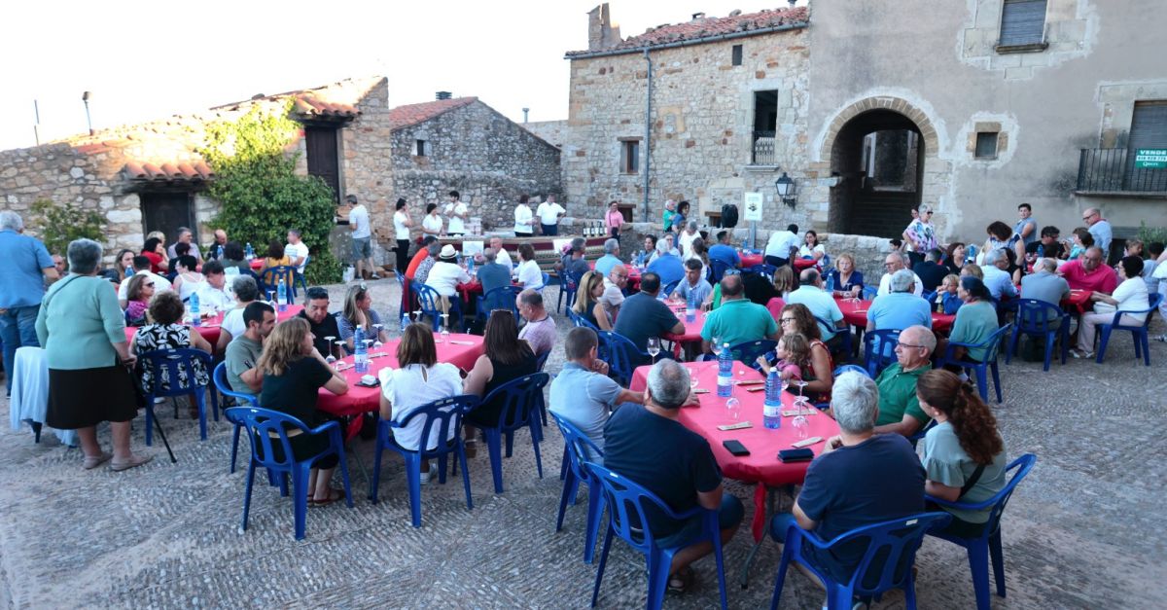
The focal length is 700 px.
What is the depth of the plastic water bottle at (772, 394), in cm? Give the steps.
Edges: (774, 368), (771, 429)
Real size ≈ 35.4 cm
Size in the image = √((774 - 771)² + (429 - 368)²) = 61 px
Depth = focal length × real size / size in the image = 700 × 35.4 / 61 = 406.2 cm
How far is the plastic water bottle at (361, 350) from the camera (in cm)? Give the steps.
Edges: (358, 326), (362, 375)
Real size ≈ 36.9 cm
Size in the image = √((362 - 358)² + (375 - 326)²) = 49 px
Depth = focal length × real size / size in the image = 700 × 36.9 / 49 = 527.1 cm
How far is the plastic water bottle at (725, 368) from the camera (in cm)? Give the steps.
Edges: (726, 345), (724, 397)
Real size ≈ 34.5 cm
Size in the image = √((726 - 724)² + (397 - 345)²) = 52 px
Depth = focal length × real size / size in the image = 700 × 34.5 / 52 = 464.4 cm
